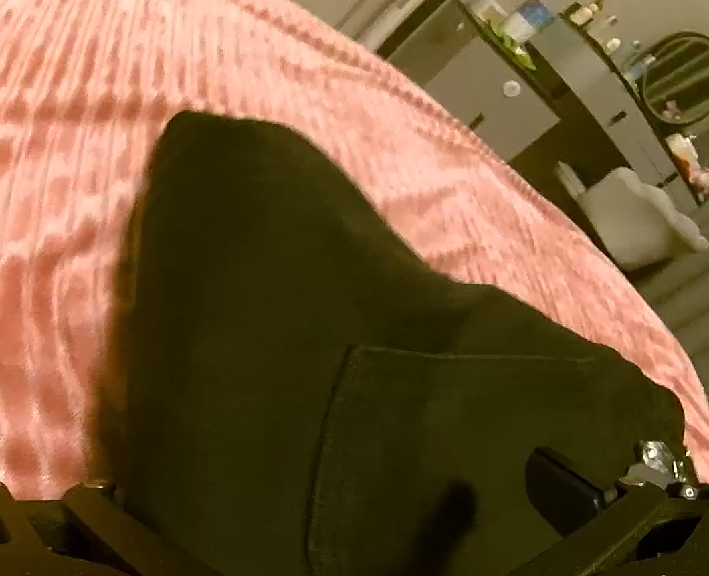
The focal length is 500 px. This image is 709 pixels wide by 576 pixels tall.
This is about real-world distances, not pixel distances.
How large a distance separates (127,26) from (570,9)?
1622 millimetres

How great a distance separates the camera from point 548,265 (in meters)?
0.411

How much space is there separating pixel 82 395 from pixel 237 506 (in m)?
0.049

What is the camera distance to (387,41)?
1331mm

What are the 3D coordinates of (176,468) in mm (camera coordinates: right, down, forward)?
(-42, 42, 109)

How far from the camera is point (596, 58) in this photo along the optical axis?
124.3 cm

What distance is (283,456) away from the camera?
0.122 m

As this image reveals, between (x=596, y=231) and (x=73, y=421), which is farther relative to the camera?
(x=596, y=231)

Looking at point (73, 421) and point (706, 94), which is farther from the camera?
point (706, 94)

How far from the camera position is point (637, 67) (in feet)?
4.691

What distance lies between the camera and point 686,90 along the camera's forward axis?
1555 mm

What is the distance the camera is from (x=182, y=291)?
136 mm

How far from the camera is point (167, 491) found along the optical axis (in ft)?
0.343

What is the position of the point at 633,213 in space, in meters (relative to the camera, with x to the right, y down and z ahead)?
(0.852, -0.249, 1.374)

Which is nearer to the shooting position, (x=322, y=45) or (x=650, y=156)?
(x=322, y=45)

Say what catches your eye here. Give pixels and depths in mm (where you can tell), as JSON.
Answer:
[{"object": "round mirror", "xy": [685, 77]}, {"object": "stitched patch pocket", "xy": [430, 444]}, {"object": "dresser", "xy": [557, 76], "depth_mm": 1334}]

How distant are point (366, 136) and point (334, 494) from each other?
23.7 centimetres

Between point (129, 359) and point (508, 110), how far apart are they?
4.563ft
